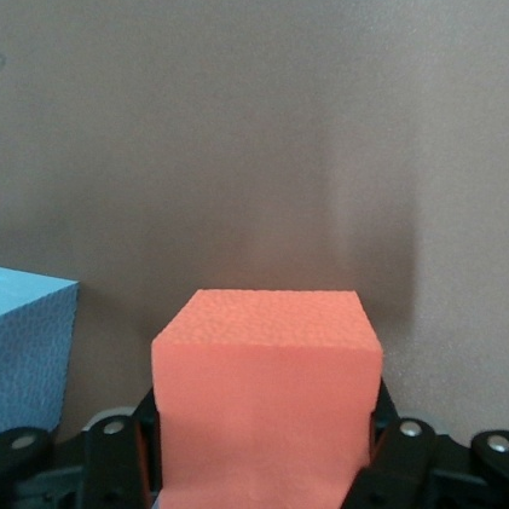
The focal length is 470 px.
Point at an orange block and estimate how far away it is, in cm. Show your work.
Location: (267, 376)
Edge pixels: (156, 399), (375, 399)
Apparent size = 375 − 156 = 219 px
Physical size ≈ 5.4 cm
Depth = focal length × physical size ÷ apparent size = 470 × 5.4 ÷ 219 = 11.6 cm
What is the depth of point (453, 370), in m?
0.178
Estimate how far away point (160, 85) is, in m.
0.174
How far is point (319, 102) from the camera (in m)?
0.171
